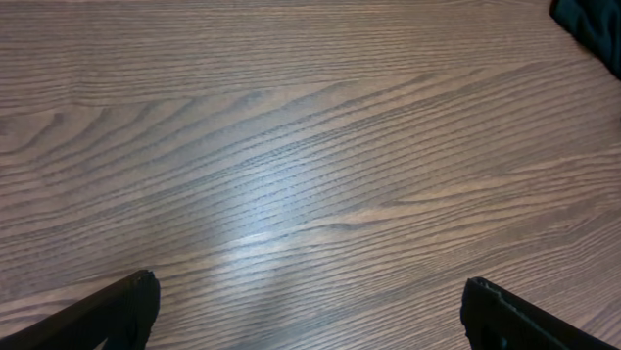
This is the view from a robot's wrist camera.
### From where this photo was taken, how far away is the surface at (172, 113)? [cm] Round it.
25

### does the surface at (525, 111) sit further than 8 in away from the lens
Yes.

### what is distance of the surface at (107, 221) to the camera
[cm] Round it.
22

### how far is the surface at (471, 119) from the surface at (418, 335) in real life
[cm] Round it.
22

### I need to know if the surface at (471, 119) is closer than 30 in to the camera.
Yes.

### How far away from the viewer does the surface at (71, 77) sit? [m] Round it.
0.24

